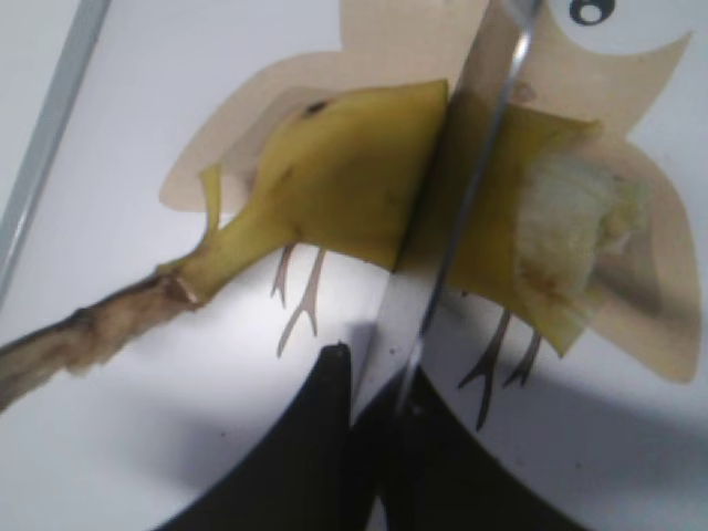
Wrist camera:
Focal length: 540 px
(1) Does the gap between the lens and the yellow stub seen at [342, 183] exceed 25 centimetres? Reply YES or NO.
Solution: NO
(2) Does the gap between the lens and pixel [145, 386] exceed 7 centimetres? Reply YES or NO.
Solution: YES
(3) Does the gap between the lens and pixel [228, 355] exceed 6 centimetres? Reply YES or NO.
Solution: YES
